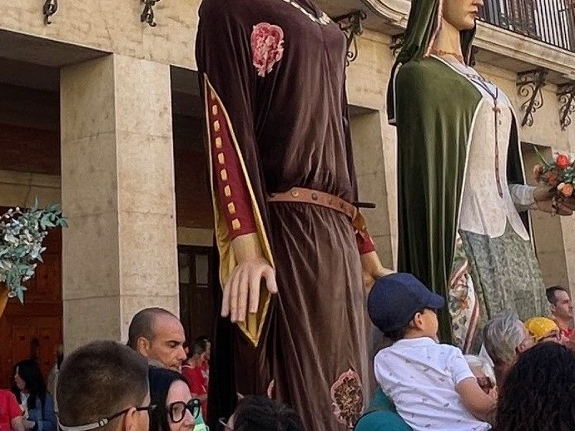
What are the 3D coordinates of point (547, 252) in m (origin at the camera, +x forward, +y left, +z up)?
(12.48, -3.01, -0.42)

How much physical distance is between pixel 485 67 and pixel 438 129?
26.4 ft

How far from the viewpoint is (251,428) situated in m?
2.34

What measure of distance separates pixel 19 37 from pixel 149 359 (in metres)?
4.28

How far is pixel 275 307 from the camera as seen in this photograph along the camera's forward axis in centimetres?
311

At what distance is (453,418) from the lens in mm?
2795

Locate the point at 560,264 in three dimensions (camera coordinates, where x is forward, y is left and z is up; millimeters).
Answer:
(12404, -3138, -551)

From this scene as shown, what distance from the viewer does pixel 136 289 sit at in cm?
749

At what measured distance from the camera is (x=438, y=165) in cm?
395

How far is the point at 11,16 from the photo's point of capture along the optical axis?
7.05 m

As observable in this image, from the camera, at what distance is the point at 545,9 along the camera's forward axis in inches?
510

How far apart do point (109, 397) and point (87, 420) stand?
61 millimetres

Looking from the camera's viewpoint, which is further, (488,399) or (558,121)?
(558,121)

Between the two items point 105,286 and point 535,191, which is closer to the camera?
point 535,191

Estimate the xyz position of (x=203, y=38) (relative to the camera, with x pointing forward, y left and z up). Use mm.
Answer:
(3339, 281, 588)

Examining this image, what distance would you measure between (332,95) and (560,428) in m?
1.55

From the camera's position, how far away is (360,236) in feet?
11.9

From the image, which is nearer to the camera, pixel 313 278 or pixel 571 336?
pixel 313 278

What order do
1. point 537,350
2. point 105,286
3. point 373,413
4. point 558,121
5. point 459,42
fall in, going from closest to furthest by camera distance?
point 537,350 < point 373,413 < point 459,42 < point 105,286 < point 558,121

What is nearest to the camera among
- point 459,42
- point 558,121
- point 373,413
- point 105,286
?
point 373,413

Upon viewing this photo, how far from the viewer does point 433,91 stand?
4.01 m

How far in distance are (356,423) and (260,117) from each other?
101 cm

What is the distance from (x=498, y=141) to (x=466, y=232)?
44 centimetres
